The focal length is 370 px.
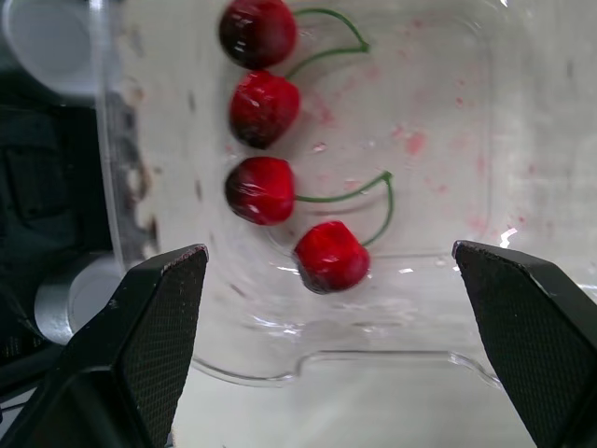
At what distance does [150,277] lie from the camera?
71mm

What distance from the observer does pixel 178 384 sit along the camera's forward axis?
0.08m

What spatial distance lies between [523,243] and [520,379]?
10.4 cm

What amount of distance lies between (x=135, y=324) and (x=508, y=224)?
15.8 cm

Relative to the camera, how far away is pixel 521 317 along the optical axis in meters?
0.07

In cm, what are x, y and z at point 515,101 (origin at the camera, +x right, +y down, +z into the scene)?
(9.3, -5.3, 15.4)

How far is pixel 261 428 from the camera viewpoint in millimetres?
192

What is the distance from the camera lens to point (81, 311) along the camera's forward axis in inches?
11.78

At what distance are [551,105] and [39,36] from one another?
0.32 meters

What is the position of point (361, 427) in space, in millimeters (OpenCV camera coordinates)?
(32, 104, 184)

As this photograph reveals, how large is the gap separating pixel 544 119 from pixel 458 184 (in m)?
0.04

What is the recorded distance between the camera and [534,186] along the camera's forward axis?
15.6 centimetres

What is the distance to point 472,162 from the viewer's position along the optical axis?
161 mm

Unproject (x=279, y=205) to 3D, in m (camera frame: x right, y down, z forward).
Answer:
(-0.008, -0.008, 0.151)

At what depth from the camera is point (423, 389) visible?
0.566 ft

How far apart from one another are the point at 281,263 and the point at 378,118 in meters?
0.08

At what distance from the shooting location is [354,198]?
0.560ft

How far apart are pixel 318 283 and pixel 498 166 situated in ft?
0.31
